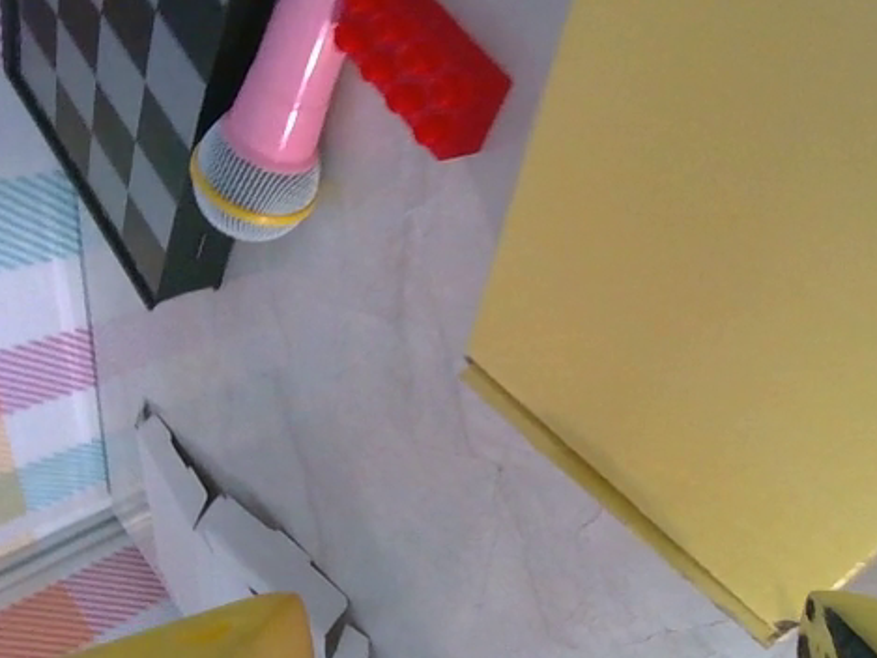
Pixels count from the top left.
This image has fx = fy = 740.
1. Placing a thin print of this photo face up on a lightbox and looking down, which side would the pink microphone appear on: left or right?
(A) left
(B) right
(A)
2. Would a block dropped immediately to the image-left of the pink microphone crowd the space between the pink microphone and the red toy brick near (440, 81)?
(A) yes
(B) no
(B)
3. For the part of the chessboard near (135, 4) to be kept by the crop, which half of the frame should be trimmed off, left or right?
(A) left
(B) right
(B)
